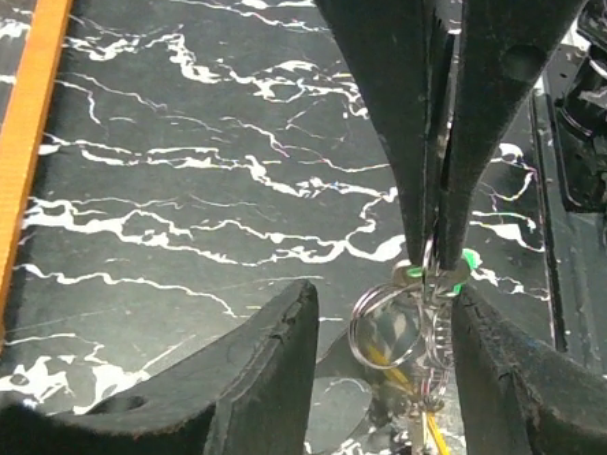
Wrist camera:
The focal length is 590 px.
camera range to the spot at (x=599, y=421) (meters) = 0.059
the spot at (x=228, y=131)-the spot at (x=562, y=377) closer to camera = spot at (x=562, y=377)
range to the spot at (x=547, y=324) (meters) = 0.347
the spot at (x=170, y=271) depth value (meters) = 0.355
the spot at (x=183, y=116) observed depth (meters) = 0.431
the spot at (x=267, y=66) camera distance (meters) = 0.472
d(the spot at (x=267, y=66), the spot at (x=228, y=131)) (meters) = 0.079
